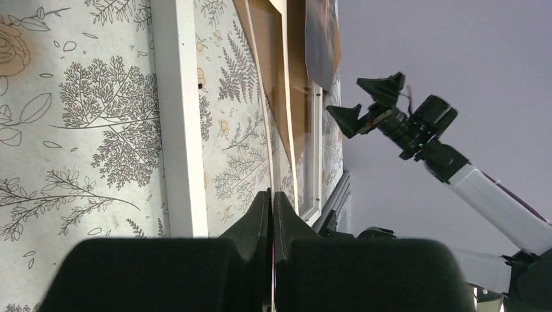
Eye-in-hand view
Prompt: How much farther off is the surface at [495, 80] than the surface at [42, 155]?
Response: Around 51.0 centimeters

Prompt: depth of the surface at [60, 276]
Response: Around 3.1 centimeters

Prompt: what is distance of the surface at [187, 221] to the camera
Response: Around 22.2 centimeters

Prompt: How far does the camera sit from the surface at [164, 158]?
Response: Around 22.2 centimeters

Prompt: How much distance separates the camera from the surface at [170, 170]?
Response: Around 22.1 centimeters

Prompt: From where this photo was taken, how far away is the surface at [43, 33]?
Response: Around 14.6 centimeters

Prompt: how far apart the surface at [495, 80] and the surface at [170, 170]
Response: Around 77.1 centimeters

